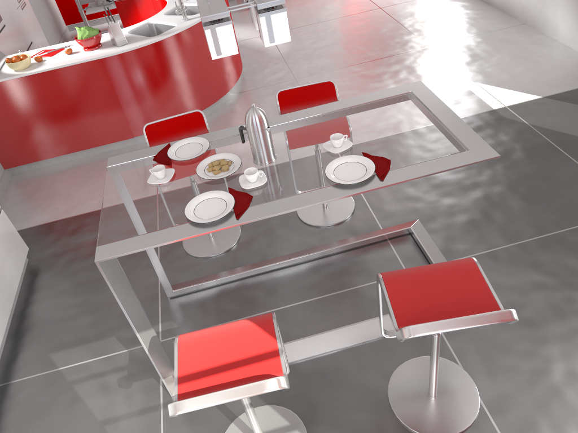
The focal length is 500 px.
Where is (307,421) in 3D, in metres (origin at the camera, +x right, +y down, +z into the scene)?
(0.09, 0.97, 2.38)

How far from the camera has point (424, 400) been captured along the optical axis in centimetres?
235

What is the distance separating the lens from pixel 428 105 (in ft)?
8.14

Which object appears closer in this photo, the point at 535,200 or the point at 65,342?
the point at 65,342

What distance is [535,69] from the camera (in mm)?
4662

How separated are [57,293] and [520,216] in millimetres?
3067

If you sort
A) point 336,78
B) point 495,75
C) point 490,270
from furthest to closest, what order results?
point 336,78
point 495,75
point 490,270

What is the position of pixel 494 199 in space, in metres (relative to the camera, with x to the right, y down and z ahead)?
(1.38, -0.11, 3.37)

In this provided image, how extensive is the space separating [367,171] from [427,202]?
57.9 inches

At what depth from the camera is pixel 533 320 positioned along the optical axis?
261cm

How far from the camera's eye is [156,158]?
8.17 ft

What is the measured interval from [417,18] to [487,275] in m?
4.24

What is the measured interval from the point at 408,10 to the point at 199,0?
5117 millimetres

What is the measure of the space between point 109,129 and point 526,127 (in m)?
3.56

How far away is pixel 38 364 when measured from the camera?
2892 mm

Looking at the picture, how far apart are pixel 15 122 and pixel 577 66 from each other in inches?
198

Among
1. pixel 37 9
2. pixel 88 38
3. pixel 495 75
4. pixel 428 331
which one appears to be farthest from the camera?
pixel 37 9

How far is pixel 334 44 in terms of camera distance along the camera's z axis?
19.2 ft

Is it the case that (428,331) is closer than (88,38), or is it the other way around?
(428,331)

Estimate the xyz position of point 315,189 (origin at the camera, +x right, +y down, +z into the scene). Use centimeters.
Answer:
(11, -11, 209)

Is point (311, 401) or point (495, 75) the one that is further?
point (495, 75)

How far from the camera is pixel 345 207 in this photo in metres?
3.53

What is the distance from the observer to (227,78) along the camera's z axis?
198 inches
